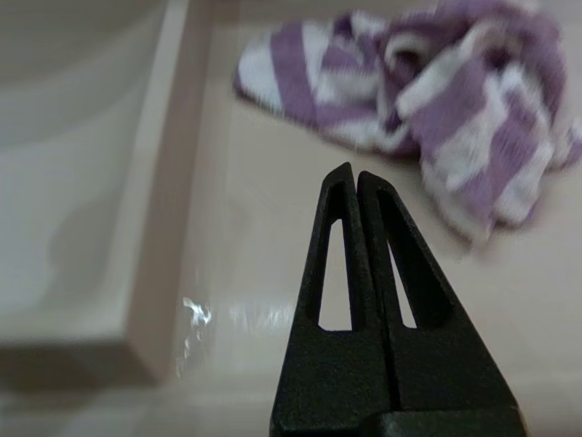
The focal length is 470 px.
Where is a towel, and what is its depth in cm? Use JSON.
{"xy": [431, 85], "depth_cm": 26.2}
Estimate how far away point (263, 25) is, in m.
0.399
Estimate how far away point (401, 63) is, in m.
0.278
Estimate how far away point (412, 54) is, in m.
0.278
